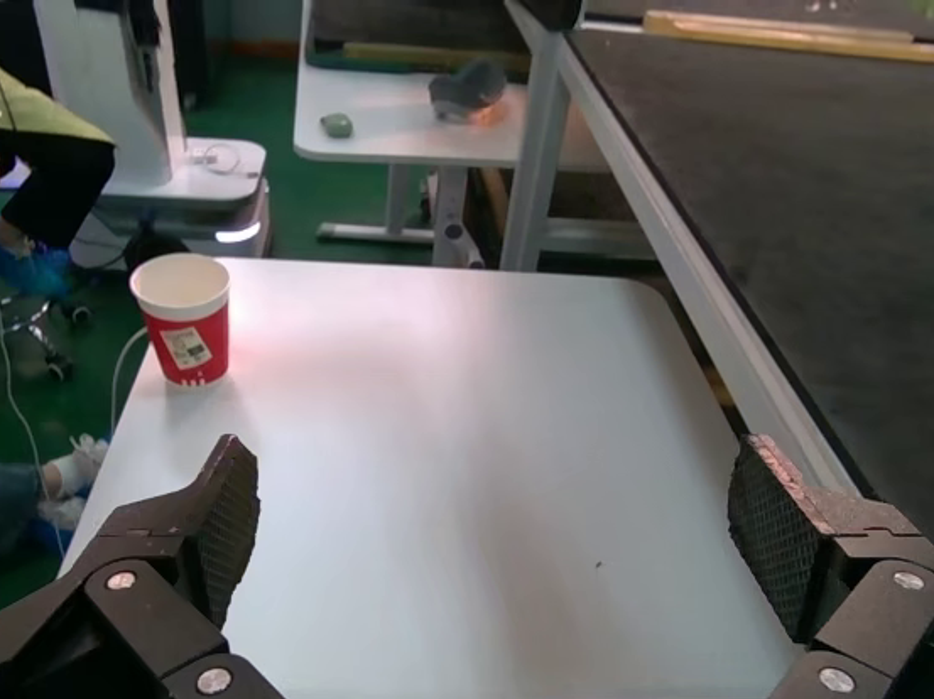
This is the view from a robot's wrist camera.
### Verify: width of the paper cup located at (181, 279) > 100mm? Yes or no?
no

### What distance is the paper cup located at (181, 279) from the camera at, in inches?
The camera is 26in from the paper cup located at (181, 279).

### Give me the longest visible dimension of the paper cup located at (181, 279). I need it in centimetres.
Roughly 12cm at its longest.

